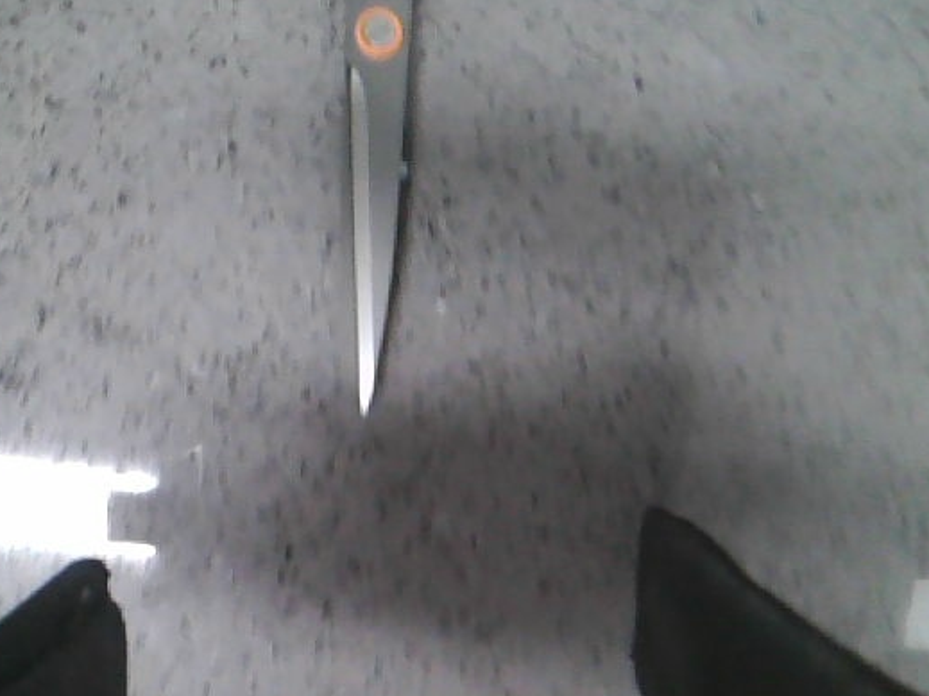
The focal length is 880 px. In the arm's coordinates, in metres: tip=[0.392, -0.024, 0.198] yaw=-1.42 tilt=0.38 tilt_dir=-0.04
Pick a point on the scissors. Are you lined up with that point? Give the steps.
Scissors: pixel (376, 199)
Spot straight below the gripper: (358, 521)
Offset right in the picture ≈ 0.005 m
Offset up in the picture ≈ 0.074 m
Picture right, in the arm's axes = (cos(yaw), sin(yaw)) = (cos(-1.42), sin(-1.42)) = (0.150, -0.989)
Picture up, in the arm's axes = (-sin(yaw), cos(yaw)) = (0.989, 0.150)
Move = offset right × picture right + offset up × picture up = 0.005 × (0.150, -0.989) + 0.074 × (0.989, 0.150) = (0.074, 0.006) m
New position = tip + move = (0.392, -0.024) + (0.074, 0.006) = (0.466, -0.018) m
Distance to move = √(0.074² + 0.006²) = 0.074 m
Lined up (within 0.02 m)? 0.074 ≥ 0.02, so no
